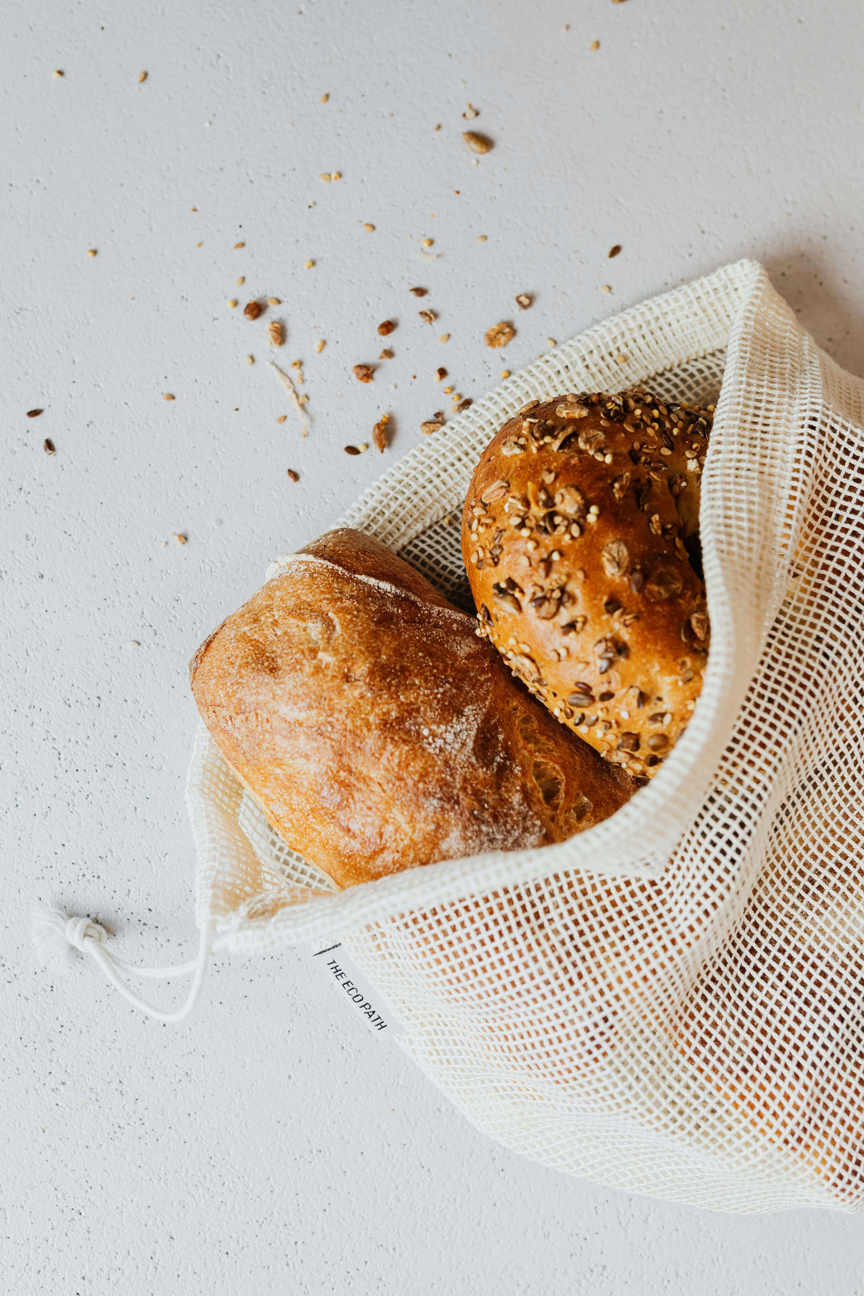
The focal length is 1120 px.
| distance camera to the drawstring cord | 33.2 centimeters |
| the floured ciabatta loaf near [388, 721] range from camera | 27.1 centimeters |
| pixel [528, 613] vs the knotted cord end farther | The knotted cord end |
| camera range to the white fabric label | 32.3 centimeters |
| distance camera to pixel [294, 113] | 33.8 centimeters |
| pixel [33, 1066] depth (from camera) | 35.2 centimeters |
